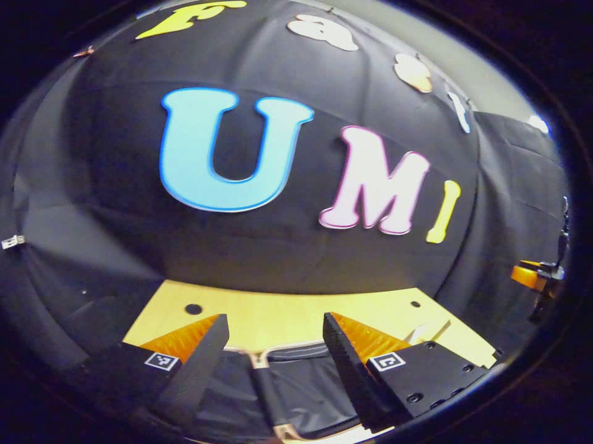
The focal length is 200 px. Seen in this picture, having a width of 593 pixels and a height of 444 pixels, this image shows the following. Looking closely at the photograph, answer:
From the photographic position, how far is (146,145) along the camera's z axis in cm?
34.4

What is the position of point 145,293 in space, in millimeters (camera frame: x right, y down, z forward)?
(-473, 261, 452)

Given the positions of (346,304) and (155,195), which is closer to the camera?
(155,195)

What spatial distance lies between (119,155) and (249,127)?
1.170 feet

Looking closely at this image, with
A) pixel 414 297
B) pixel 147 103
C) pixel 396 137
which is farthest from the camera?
pixel 414 297

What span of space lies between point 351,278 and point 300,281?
18.7 cm

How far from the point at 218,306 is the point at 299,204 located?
40.2 centimetres

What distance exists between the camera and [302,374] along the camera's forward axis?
30.2 centimetres

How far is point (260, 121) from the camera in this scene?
1.320 ft

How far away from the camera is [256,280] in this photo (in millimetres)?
574

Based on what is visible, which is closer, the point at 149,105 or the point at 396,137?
the point at 149,105

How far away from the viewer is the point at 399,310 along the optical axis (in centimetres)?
62.8

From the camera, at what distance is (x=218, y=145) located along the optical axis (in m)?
0.40

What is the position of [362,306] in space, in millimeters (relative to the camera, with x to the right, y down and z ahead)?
(248, 347, 634)

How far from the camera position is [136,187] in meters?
0.38

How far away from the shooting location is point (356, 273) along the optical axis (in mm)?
651

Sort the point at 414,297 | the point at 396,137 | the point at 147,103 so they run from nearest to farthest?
the point at 147,103 → the point at 396,137 → the point at 414,297

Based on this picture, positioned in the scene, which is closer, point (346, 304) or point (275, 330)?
point (275, 330)

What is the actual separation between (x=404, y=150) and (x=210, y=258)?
0.70 meters

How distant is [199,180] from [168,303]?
1.317 ft

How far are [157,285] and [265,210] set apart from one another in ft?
1.49

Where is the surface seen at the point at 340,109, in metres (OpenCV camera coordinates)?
(0.127, -0.343, 0.444)

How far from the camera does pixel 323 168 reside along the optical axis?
489 millimetres
